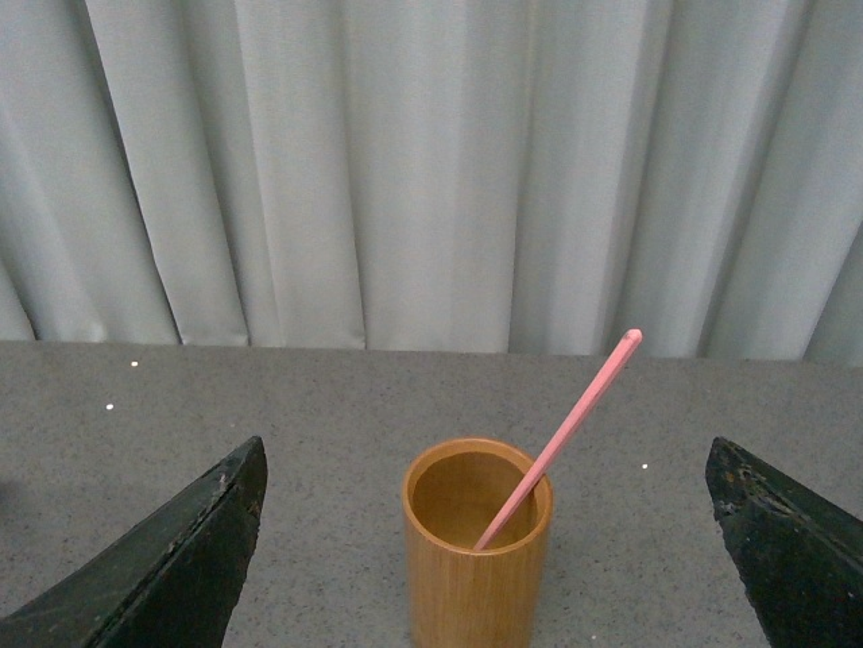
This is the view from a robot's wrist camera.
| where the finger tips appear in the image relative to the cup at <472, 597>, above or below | above |
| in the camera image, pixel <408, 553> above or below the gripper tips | below |
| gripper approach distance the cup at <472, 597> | 9.3 centimetres |
